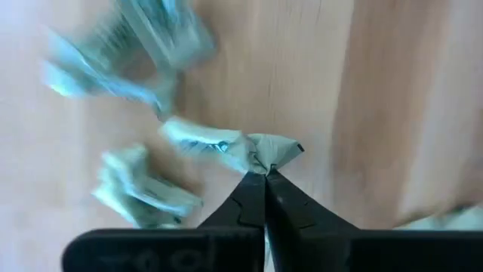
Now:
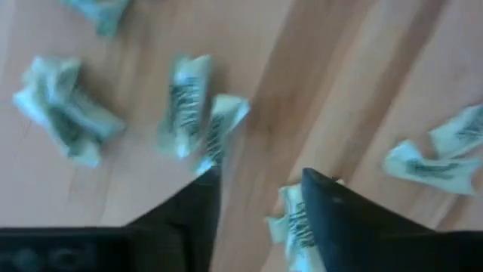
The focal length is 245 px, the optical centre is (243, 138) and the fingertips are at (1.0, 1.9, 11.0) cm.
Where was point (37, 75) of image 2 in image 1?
[110, 172]
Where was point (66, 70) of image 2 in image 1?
[134, 160]
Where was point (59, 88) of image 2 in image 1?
[132, 179]
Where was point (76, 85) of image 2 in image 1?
[147, 172]
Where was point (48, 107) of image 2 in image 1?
[126, 198]
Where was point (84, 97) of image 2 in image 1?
[156, 179]
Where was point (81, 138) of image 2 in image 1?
[161, 223]
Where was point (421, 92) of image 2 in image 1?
out of view
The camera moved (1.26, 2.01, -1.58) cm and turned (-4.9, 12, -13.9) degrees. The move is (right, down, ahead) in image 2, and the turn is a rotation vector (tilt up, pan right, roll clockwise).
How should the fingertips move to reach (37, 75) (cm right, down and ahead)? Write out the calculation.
In image 1: (110, 172)
Lens distortion: small
With the camera's turn undone = (110, 172) rotated by (4.9, -12, 13.9) degrees = (32, 110)
Parallax in y = 110 - 75 = 35 px
Pixels from centre = 110 - 138 = -28 px
Depth = (focal length * move down - pixels from centre * move ahead) / parallax = (245 * 2.01 - (-28) * (-1.58)) / 35 = (492.45 - 44.24) / 35 = 448.21 / 35 = 12.8 cm
Right of the camera = (x - centre x) * depth / focal length = (37 - 243) * 12.8 / 245 = -10.8 cm
Down from the camera = (y - centre y) * depth / focal length = (75 - 138) * 12.8 / 245 = -3.3 cm
Offset = (right, down, depth) - fingertips = (-10.8, -3.3, 12.8) - (1.0, 1.9, 11.0) = (-11.8, -5.2, 1.8) cm
Between the fingers? no
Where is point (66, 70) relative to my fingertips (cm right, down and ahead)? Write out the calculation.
In image 1: (134, 160)
Lens distortion: small
With the camera's turn undone = (134, 160) rotated by (4.9, -12, 13.9) degrees = (66, 104)
Parallax in y = 104 - 70 = 34 px
Pixels from centre = 104 - 138 = -34 px
Depth = (focal length * move down - pixels from centre * move ahead) / parallax = (245 * 2.01 - (-34) * (-1.58)) / 34 = (492.45 - 53.72) / 34 = 438.73 / 34 = 12.9 cm
Right of the camera = (x - centre x) * depth / focal length = (66 - 243) * 12.9 / 245 = -9.3 cm
Down from the camera = (y - centre y) * depth / focal length = (70 - 138) * 12.9 / 245 = -3.6 cm
Offset = (right, down, depth) - fingertips = (-9.3, -3.6, 12.9) - (1.0, 1.9, 11.0) = (-10.3, -5.5, 1.9) cm
Between the fingers? no
